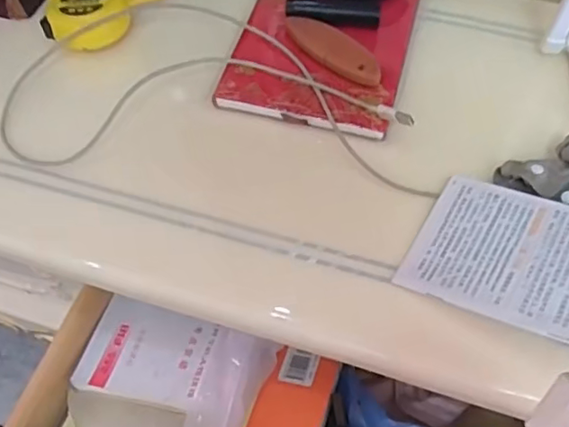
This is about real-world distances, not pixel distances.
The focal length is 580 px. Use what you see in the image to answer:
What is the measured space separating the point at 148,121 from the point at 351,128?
0.166m

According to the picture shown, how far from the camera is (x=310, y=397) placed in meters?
0.462

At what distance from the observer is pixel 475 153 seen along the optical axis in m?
0.467

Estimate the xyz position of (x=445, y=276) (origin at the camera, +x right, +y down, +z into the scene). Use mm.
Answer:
(109, 43, 387)

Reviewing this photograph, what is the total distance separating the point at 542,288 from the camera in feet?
1.179

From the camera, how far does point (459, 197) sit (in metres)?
0.426

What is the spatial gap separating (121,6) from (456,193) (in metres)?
0.339

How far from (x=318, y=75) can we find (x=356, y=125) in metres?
0.061

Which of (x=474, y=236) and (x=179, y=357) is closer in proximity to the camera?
(x=474, y=236)

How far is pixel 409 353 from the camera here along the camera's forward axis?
0.376 metres

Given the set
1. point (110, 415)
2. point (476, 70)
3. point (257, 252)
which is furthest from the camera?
point (476, 70)

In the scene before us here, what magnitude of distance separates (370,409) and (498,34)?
355 mm

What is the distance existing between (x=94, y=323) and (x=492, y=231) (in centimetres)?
34.0

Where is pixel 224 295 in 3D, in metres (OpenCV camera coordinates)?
(-0.041, 0.057, 0.402)

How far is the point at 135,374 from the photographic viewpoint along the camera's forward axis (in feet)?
1.573

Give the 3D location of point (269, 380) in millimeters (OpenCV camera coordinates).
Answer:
(-12, 137, 472)

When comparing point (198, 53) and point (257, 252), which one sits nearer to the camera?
point (257, 252)

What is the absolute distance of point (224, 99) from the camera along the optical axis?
1.582 ft

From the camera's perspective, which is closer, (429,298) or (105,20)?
(429,298)

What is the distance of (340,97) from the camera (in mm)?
473

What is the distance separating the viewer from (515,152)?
0.467 metres

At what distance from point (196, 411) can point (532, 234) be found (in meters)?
0.269

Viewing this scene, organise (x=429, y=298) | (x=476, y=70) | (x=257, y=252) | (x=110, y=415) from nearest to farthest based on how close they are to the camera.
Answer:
(x=429, y=298) < (x=257, y=252) < (x=110, y=415) < (x=476, y=70)
